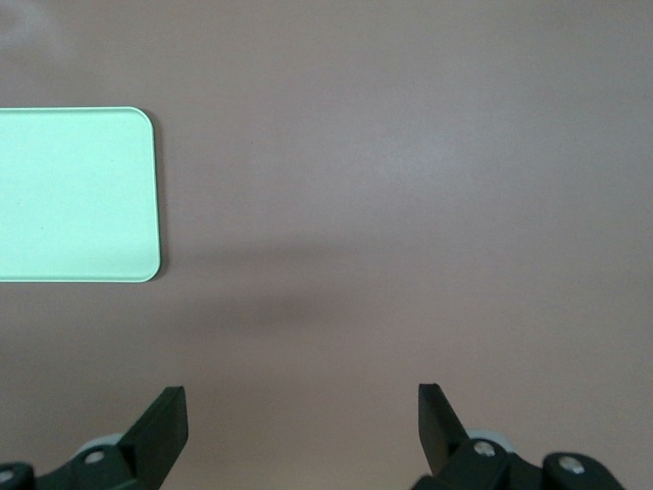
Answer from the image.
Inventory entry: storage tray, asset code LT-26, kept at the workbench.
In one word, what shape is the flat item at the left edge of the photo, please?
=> Rectangular
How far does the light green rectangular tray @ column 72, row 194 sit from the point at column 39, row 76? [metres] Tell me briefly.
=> About 0.182 m apart.
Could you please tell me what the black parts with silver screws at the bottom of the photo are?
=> Gripper fingers
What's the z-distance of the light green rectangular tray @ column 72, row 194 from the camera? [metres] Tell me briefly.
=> 0.607 m, roughly.
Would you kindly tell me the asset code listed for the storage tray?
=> LT-26
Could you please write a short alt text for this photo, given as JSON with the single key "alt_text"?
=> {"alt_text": "A mint green tray with rounded corners on a plain greyish-brown surface, with two black gripper fingers at the bottom edge."}
